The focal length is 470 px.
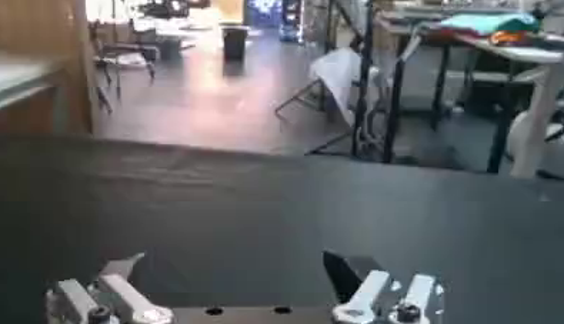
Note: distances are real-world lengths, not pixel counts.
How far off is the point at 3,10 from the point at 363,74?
1740 millimetres

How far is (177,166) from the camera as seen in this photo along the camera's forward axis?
57.0 cm

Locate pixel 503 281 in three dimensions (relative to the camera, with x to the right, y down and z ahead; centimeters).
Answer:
(17.4, 9.5, 40.0)

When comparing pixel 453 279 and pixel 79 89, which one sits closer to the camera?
pixel 453 279

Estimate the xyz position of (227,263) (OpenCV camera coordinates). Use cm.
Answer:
(-4.7, 8.5, 39.4)

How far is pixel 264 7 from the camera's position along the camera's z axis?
654.2 cm

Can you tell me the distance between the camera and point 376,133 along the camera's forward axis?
302.5 cm

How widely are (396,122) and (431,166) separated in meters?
0.640

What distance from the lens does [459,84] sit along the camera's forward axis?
4302mm

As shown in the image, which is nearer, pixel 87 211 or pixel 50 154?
pixel 87 211

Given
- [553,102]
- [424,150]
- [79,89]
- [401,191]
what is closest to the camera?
[401,191]

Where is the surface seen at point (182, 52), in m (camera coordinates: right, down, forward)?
(-1.317, -1.440, 5.961)

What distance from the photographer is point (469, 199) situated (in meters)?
0.533

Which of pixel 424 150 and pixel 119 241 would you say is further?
pixel 424 150

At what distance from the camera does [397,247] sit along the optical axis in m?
0.436

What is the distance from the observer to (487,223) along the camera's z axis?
1.592 ft

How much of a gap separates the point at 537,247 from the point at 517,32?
1574 mm

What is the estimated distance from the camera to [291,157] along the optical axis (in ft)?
2.012

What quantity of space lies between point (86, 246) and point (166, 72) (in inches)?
188.40

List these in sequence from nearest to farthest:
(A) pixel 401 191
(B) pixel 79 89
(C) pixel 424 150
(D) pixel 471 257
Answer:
(D) pixel 471 257
(A) pixel 401 191
(B) pixel 79 89
(C) pixel 424 150

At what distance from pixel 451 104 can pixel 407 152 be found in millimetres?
1253

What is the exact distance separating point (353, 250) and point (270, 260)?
7.6 cm

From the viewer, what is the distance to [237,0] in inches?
250.47
